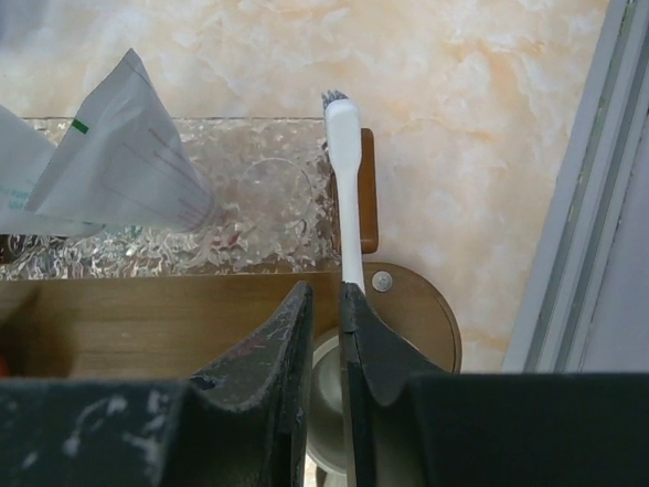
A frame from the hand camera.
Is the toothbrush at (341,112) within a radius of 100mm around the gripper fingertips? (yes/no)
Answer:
Yes.
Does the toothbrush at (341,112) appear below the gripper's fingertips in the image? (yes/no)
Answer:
No.
